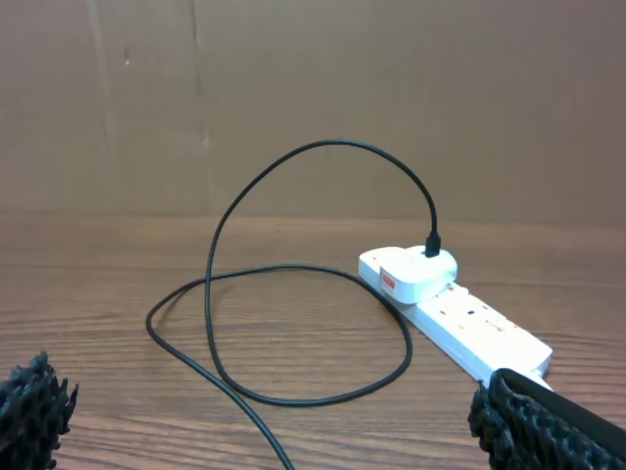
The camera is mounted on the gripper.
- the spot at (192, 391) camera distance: 0.33 m
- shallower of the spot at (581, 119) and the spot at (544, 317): The spot at (544, 317)
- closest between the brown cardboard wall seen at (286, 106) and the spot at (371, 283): The spot at (371, 283)
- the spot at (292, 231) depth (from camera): 0.59 m
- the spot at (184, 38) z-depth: 0.54 m
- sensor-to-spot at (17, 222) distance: 0.61 m
